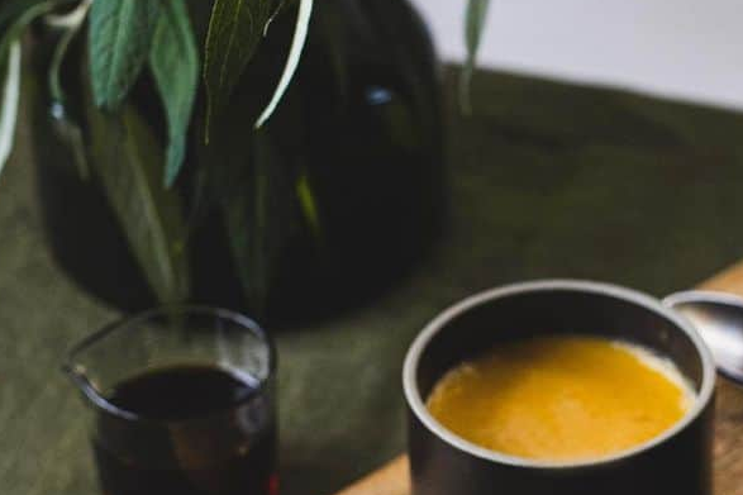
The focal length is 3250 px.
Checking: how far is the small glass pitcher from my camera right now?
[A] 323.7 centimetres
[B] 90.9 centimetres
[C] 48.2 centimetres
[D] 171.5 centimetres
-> B
